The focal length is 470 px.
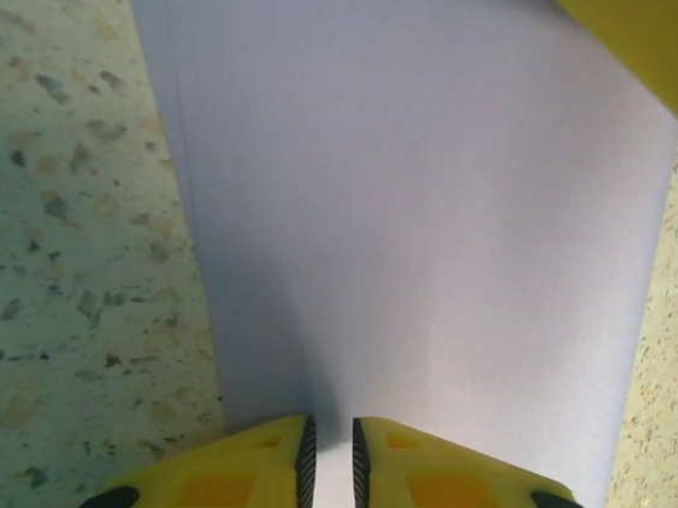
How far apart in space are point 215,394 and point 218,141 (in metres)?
0.042

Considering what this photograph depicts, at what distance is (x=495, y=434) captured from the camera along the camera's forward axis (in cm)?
12.8

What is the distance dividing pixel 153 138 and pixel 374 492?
5.7 cm

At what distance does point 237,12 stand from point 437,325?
7.3 cm

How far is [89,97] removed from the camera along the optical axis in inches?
2.37

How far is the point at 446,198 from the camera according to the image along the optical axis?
9.7 cm

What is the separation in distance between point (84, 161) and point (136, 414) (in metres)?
0.040

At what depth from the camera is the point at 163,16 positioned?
63 mm

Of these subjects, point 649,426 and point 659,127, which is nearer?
point 659,127

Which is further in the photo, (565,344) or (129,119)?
(565,344)

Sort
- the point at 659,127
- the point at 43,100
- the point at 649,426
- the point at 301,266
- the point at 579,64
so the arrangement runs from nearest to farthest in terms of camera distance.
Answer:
the point at 43,100, the point at 301,266, the point at 579,64, the point at 659,127, the point at 649,426

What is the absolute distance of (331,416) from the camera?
9.5cm

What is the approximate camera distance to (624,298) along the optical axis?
0.147 metres

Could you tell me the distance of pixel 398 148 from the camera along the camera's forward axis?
88 mm

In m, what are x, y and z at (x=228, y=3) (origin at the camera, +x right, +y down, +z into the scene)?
(-0.015, -0.035, 0.066)

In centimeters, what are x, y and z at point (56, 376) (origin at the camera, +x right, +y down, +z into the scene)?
(-4.1, 1.8, 6.6)

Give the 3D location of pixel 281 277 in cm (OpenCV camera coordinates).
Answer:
(-1.0, 0.4, 8.1)

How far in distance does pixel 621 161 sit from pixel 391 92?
0.261 feet

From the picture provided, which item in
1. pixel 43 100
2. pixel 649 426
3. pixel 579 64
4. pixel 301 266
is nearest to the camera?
pixel 43 100

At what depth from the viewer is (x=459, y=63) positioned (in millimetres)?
90

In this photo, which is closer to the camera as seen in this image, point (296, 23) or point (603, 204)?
point (296, 23)

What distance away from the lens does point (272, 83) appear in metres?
0.072
